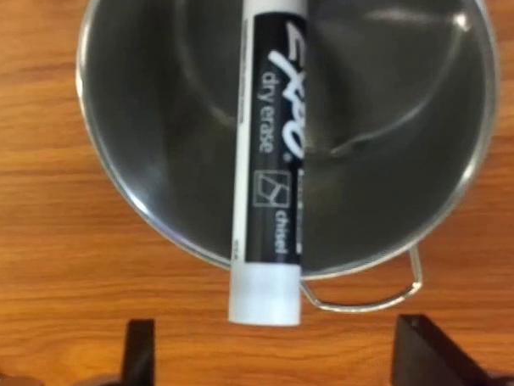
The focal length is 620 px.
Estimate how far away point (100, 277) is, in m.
0.30
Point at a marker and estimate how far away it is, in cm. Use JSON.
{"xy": [266, 217], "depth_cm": 16.2}
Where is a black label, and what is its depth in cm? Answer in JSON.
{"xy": [278, 98], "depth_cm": 16.3}
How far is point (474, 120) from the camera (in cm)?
13.8
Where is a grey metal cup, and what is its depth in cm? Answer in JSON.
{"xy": [402, 60], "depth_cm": 18.9}
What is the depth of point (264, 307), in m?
0.16
